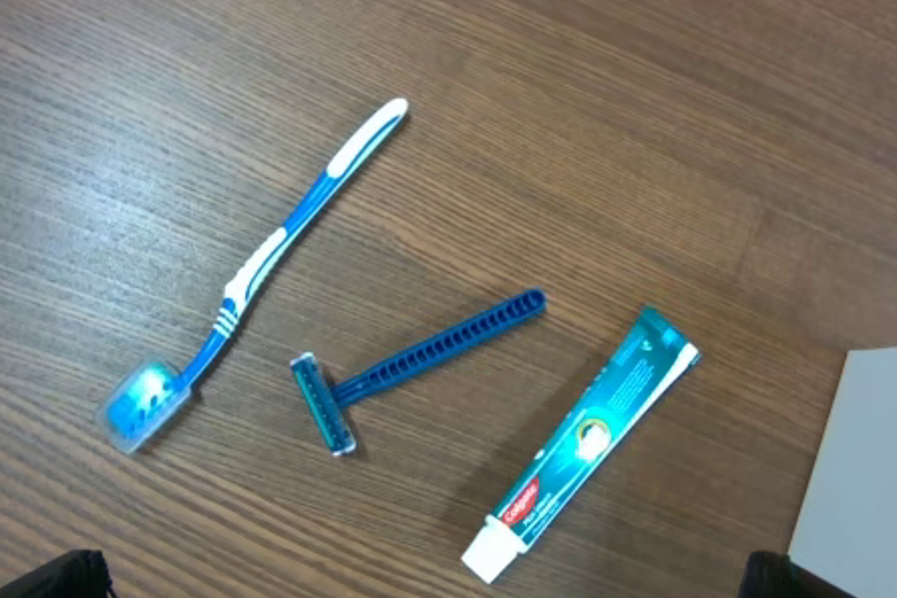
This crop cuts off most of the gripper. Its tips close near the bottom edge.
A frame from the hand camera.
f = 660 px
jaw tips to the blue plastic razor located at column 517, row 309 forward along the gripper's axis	196 millimeters.
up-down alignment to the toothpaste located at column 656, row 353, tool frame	Down 59 millimeters.
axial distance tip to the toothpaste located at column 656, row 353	196 millimeters.
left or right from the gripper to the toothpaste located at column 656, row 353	Right.
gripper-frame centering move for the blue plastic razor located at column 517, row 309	Right 40 millimeters, down 37 millimeters.
